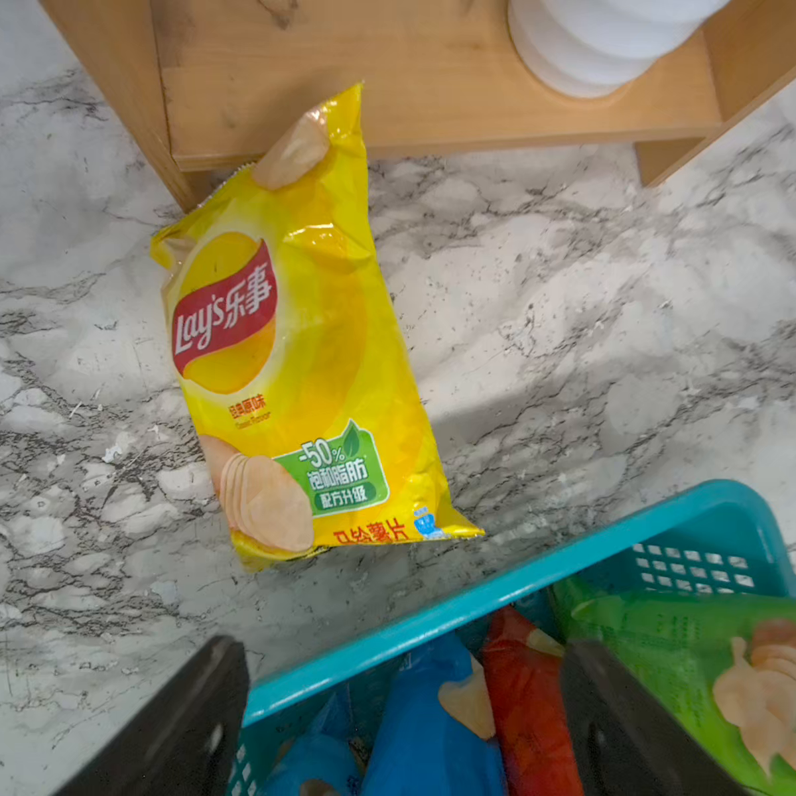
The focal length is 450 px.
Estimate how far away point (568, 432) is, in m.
0.339
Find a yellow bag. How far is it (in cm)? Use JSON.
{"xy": [288, 346], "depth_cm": 19.8}
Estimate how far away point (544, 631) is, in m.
0.321
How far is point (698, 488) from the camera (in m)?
0.241
